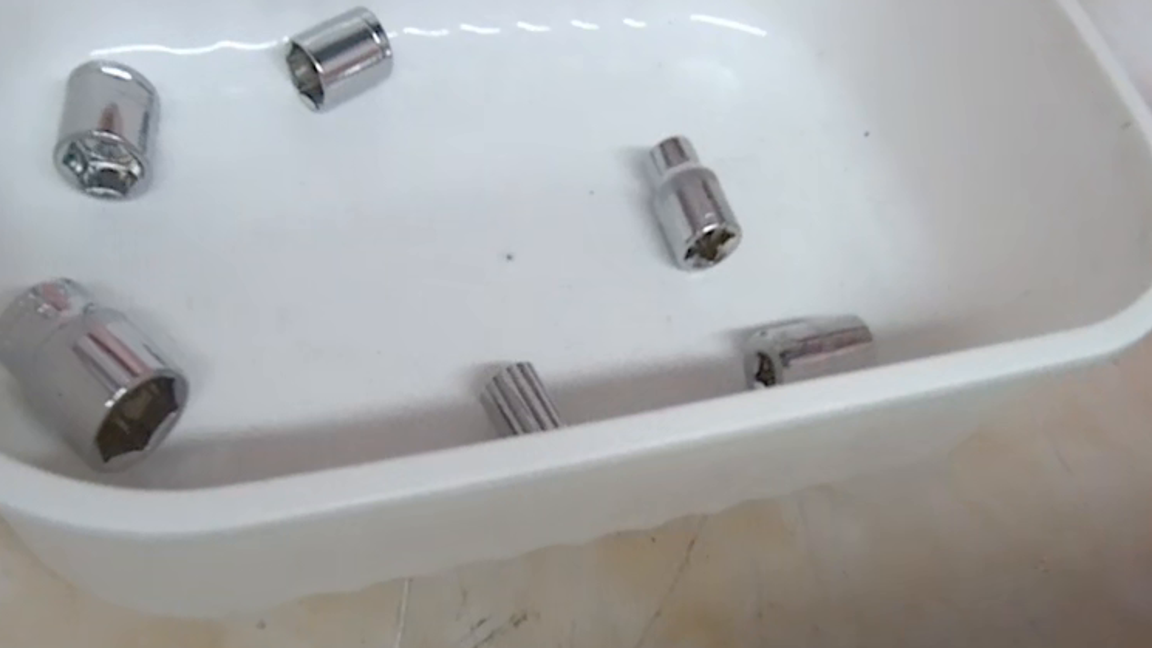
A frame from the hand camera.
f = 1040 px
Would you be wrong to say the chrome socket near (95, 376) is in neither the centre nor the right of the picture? No
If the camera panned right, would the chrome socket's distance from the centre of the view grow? Yes
